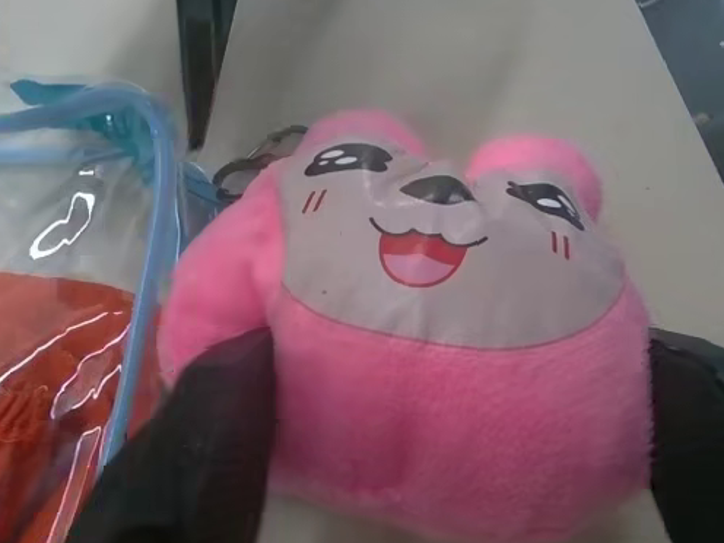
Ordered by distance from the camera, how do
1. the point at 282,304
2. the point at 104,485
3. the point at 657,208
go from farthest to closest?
the point at 657,208
the point at 282,304
the point at 104,485

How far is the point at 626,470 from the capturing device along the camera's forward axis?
0.264 feet

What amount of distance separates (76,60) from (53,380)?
128mm

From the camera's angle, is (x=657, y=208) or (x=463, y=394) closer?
(x=463, y=394)

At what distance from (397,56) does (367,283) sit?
0.126 m

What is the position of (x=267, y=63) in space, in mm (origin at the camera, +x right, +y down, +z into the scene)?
(-31, -69, 195)

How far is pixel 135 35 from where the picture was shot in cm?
20.7

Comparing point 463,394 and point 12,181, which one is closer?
point 463,394

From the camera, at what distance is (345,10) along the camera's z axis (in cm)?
20.6

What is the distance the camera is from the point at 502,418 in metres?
0.078

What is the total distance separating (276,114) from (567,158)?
0.094m

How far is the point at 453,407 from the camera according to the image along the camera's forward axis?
0.080 meters

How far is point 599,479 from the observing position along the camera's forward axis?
7.9cm

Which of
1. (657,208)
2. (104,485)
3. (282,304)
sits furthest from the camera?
(657,208)

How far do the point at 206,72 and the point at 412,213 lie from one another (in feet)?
0.281

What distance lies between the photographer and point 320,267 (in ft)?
0.304

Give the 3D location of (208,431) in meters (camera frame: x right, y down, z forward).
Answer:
(-0.018, 0.019, 0.067)

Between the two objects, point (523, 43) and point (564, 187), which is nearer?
point (564, 187)

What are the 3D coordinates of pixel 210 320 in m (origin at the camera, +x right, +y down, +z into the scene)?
(-0.025, 0.008, 0.097)

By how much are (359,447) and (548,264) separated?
40 mm

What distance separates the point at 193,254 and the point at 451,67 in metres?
0.116

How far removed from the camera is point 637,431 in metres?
0.080

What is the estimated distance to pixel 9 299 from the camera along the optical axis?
142mm
